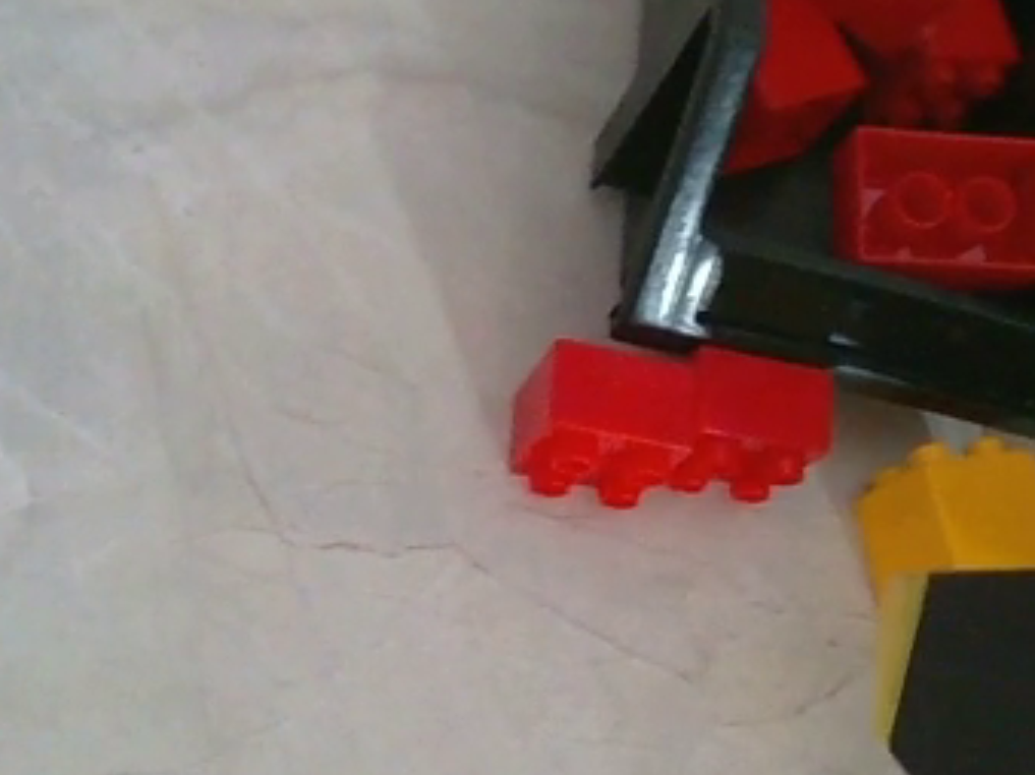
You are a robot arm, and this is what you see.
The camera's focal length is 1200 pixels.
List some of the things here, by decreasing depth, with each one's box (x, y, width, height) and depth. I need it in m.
1. red toy brick: [672, 345, 161, 158]; 0.254 m
2. red toy brick: [510, 339, 186, 171]; 0.243 m

